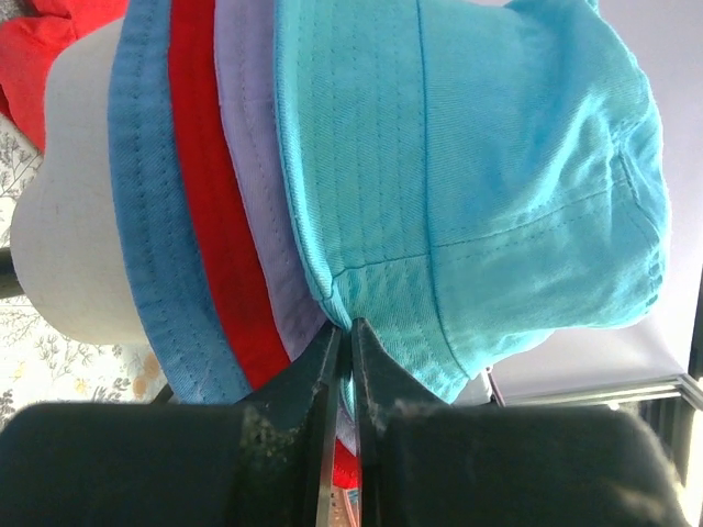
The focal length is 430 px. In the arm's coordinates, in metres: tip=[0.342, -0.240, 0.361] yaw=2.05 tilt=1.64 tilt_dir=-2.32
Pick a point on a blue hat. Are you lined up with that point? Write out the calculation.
Blue hat: at (472, 147)
Spot straight below the gripper: (344, 323)
Gap right in the picture ≈ -0.047 m (measured in the arm's xy plane; from this camera angle, the point appears right of the landing spot)
Gap up in the picture ≈ 0.016 m
Picture right, in the arm's axes = (cos(yaw), sin(yaw)) = (cos(2.05), sin(2.05)) = (-0.461, 0.887)
Picture up, in the arm's axes = (-sin(yaw), cos(yaw)) = (-0.887, -0.461)
Move = gap right × picture right + gap up × picture up = -0.047 × (-0.461, 0.887) + 0.016 × (-0.887, -0.461) = (0.007, -0.049) m
New position = tip + move = (0.342, -0.240) + (0.007, -0.049) = (0.349, -0.289) m
Distance to move = √(0.007² + (-0.049)²) = 0.049 m
Lined up (within 0.02 m)? 0.049 ≥ 0.02, so no
